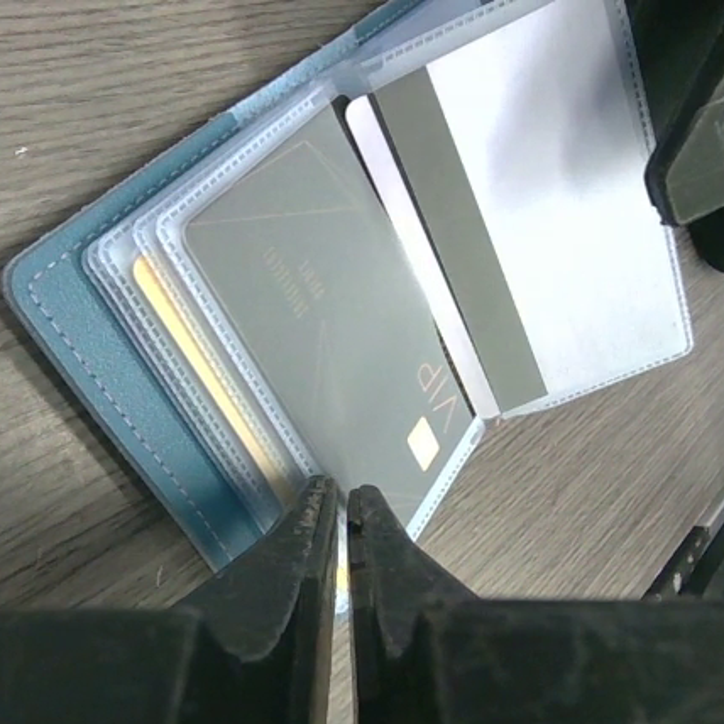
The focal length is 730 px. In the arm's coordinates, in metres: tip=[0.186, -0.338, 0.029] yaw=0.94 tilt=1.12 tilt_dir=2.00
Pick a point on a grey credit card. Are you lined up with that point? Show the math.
Grey credit card: pixel (293, 244)
Going straight down, the gripper lands at: (284, 493)
Error right in the image ~ -0.014 m
Error up in the image ~ 0.049 m
Image right, in the arm's axes = (cos(yaw), sin(yaw)) = (cos(0.94), sin(0.94)) = (0.590, 0.808)
Image up, in the arm's axes = (-sin(yaw), cos(yaw)) = (-0.808, 0.590)
Move = error right * image right + error up * image up = -0.014 * (0.590, 0.808) + 0.049 * (-0.808, 0.590) = (-0.048, 0.018) m
Goal = tip + move = (0.186, -0.338) + (-0.048, 0.018) = (0.138, -0.320) m
Distance to move = sqrt((-0.048)**2 + 0.018**2) = 0.051 m
Lined up (within 0.02 m)? 0.051 >= 0.02, so no
